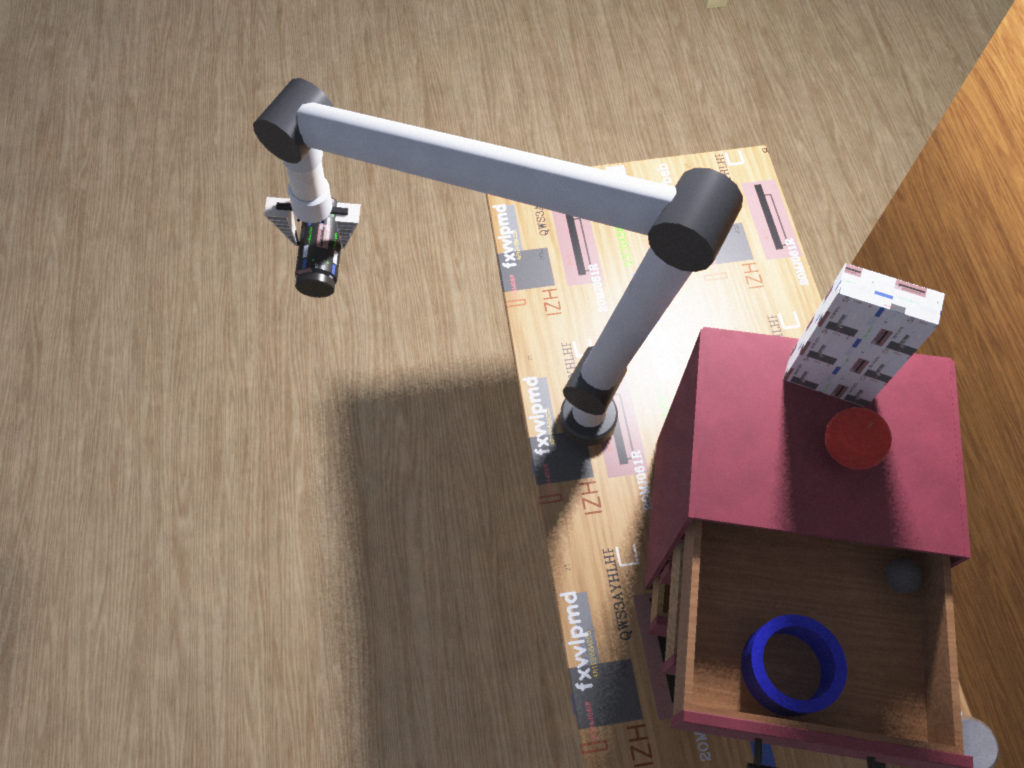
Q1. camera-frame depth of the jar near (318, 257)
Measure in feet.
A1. about 4.2 ft

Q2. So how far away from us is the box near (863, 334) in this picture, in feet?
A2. about 2.9 ft

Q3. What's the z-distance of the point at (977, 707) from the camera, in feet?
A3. about 5.9 ft

